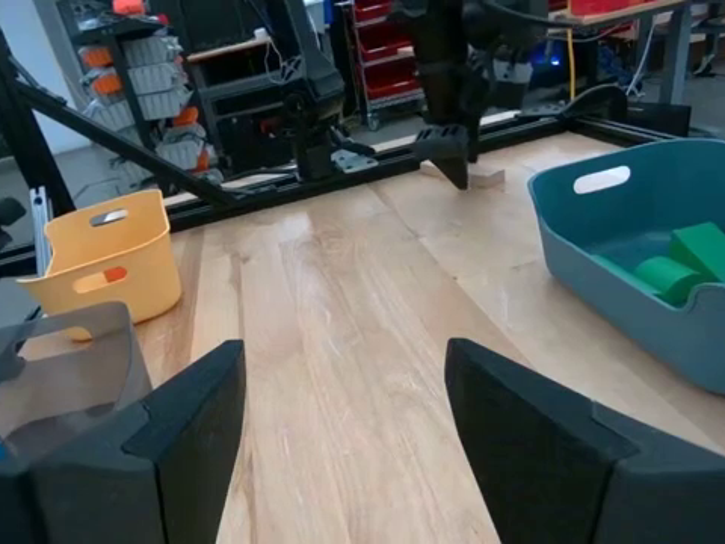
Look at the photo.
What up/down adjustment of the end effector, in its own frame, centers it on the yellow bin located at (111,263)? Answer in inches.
Down 3.4 in.
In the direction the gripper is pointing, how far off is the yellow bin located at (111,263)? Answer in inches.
12.2 in.
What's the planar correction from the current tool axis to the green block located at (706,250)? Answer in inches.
Right 10.8 in, down 1.9 in.
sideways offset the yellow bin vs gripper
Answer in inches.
Left 6.9 in.
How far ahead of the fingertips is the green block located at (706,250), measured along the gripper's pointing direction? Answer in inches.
8.9 in.
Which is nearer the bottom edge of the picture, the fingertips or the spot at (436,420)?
The spot at (436,420).
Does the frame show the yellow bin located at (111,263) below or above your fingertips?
Above.
